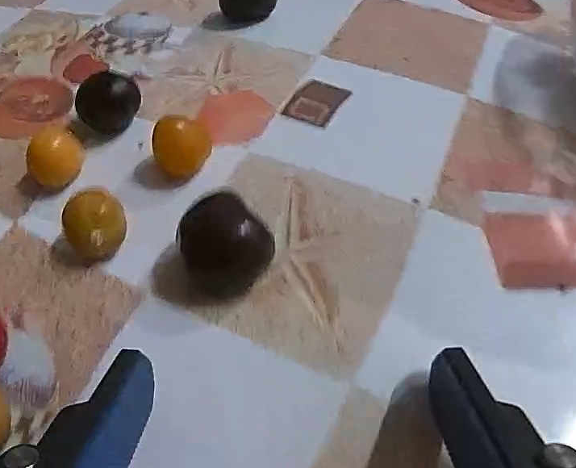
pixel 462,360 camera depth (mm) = 107
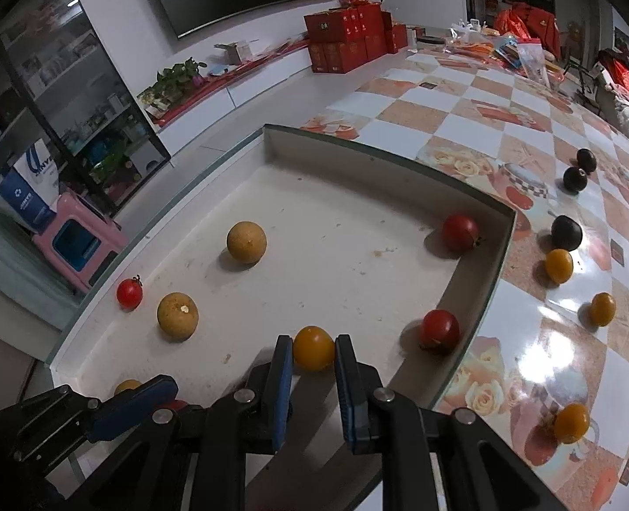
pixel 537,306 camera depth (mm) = 119
